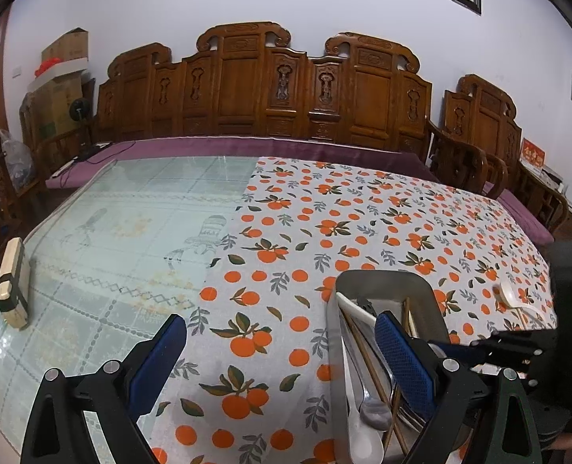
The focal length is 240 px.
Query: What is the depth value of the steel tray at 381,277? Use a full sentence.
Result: In this image, the depth of the steel tray at 381,277 is roughly 26.7 centimeters.
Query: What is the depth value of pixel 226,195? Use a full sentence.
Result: In this image, the depth of pixel 226,195 is roughly 48.1 centimeters.
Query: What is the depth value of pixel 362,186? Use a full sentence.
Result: In this image, the depth of pixel 362,186 is roughly 54.7 centimeters.
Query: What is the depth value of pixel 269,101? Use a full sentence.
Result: In this image, the depth of pixel 269,101 is roughly 114.4 centimeters.
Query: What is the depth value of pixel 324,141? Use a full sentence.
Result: In this image, the depth of pixel 324,141 is roughly 120.4 centimeters.
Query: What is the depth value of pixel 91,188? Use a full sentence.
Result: In this image, the depth of pixel 91,188 is roughly 51.1 centimeters.
